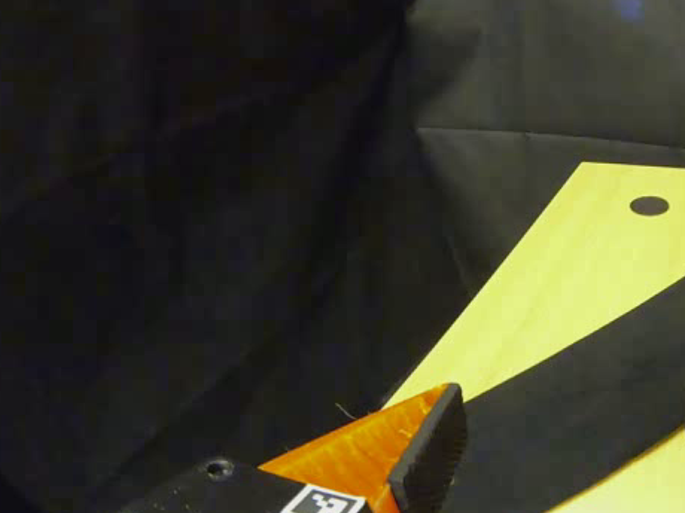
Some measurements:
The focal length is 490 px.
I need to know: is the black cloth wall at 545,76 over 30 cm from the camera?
Yep
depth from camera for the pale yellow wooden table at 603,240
44.3 cm
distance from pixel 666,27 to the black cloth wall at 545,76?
25.3 cm
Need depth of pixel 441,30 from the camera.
81.3 cm
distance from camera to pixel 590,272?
40.9 cm
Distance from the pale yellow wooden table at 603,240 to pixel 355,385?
59.3 cm
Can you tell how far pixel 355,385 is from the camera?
88.5 cm
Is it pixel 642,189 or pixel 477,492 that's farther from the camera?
Pixel 642,189
